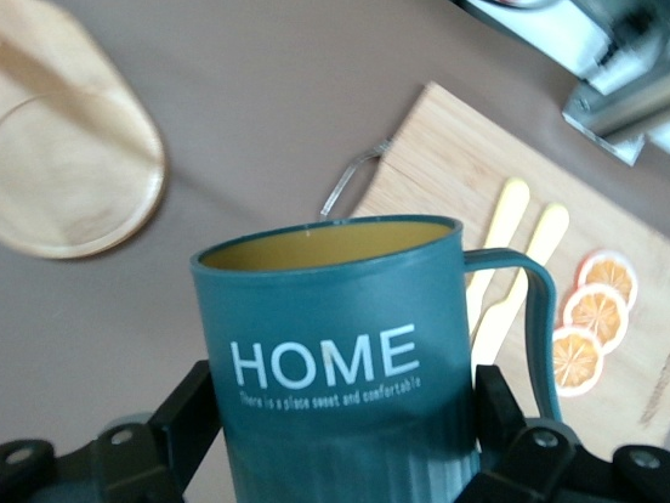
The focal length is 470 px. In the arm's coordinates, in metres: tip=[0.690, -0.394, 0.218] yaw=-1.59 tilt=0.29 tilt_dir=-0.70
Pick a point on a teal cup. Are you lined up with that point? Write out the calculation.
Teal cup: pixel (334, 321)
Where the gripper would land: (348, 394)
Gap right in the picture ≈ -0.011 m
Gap up in the picture ≈ 0.031 m
Picture right, in the arm's axes = (cos(yaw), sin(yaw)) = (cos(-1.59), sin(-1.59)) = (-0.019, -1.000)
Picture up, in the arm's axes = (-sin(yaw), cos(yaw)) = (1.000, -0.019)
Move = gap right × picture right + gap up × picture up = -0.011 × (-0.019, -1.000) + 0.031 × (1.000, -0.019) = (0.031, 0.010) m
New position = tip + move = (0.690, -0.394) + (0.031, 0.010) = (0.721, -0.384) m
Length of the move = √(0.031² + 0.010²) = 0.033 m
Lined up (within 0.02 m)? 0.033 ≥ 0.02, so no
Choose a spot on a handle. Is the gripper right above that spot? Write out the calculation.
Handle: pixel (541, 297)
Where the gripper would land: (348, 394)
Gap right in the picture ≈ 0.068 m
Gap up in the picture ≈ 0.033 m
Picture right, in the arm's axes = (cos(yaw), sin(yaw)) = (cos(-1.59), sin(-1.59)) = (-0.019, -1.000)
Picture up, in the arm's axes = (-sin(yaw), cos(yaw)) = (1.000, -0.019)
Move = gap right × picture right + gap up × picture up = 0.068 × (-0.019, -1.000) + 0.033 × (1.000, -0.019) = (0.032, -0.069) m
New position = tip + move = (0.690, -0.394) + (0.032, -0.069) = (0.722, -0.463) m
Length of the move = √(0.032² + (-0.069)²) = 0.076 m
Lined up (within 0.02 m)? 0.076 ≥ 0.02, so no
